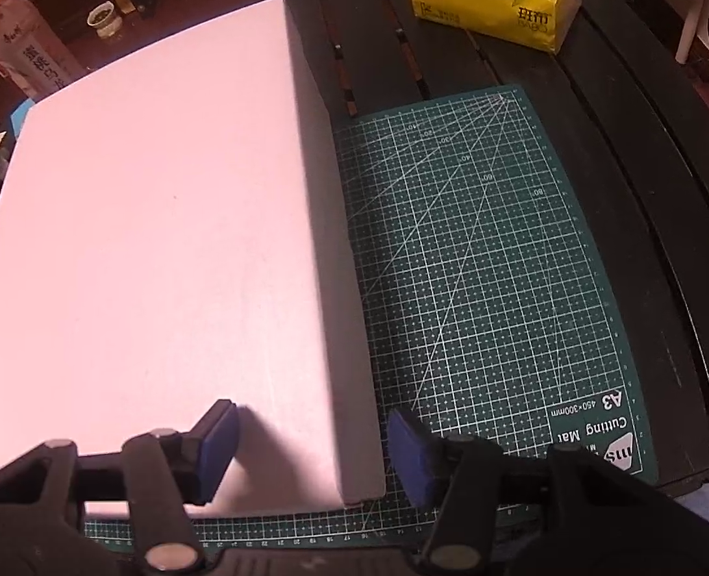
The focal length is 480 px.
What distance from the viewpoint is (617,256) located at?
0.274m

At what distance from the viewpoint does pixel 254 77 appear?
0.772 feet

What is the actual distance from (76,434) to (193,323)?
73 millimetres

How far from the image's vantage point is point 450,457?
3.83 inches

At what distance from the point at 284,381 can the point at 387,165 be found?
0.213 m

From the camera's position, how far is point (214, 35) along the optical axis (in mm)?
265

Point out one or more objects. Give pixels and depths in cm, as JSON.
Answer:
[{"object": "green cutting mat", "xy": [486, 258], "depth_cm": 29.1}, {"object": "dark tabletop", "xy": [694, 193], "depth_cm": 27.7}]

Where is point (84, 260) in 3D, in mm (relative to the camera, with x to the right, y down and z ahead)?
(-133, -15, 211)

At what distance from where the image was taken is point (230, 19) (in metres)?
0.269

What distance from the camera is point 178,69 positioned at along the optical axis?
0.258m

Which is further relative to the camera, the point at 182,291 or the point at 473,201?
the point at 473,201

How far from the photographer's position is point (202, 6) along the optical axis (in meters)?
1.416

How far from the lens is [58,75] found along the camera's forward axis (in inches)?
14.48

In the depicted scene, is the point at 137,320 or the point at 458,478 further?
the point at 137,320

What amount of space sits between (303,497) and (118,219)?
0.523ft

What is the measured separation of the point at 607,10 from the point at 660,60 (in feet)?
0.262

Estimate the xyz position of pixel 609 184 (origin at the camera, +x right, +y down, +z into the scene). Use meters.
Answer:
(0.177, -0.071, 0.294)

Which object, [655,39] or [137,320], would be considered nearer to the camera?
[137,320]
